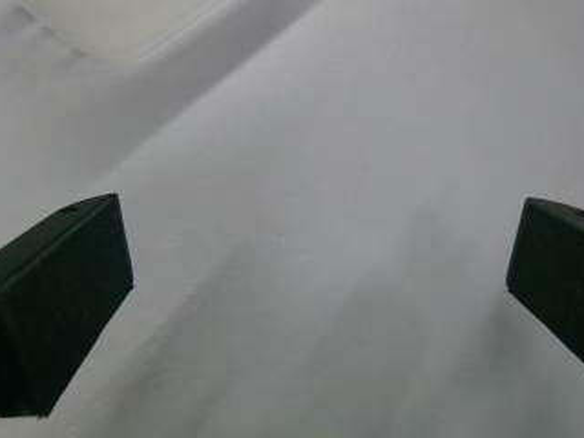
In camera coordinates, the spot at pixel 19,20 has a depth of 190 mm.
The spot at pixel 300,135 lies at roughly 152 mm from the camera.
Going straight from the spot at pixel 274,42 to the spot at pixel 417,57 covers 62 mm.
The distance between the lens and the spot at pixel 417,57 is 169 mm.
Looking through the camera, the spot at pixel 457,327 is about 116 mm away.
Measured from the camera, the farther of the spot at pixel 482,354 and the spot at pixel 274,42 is the spot at pixel 274,42.
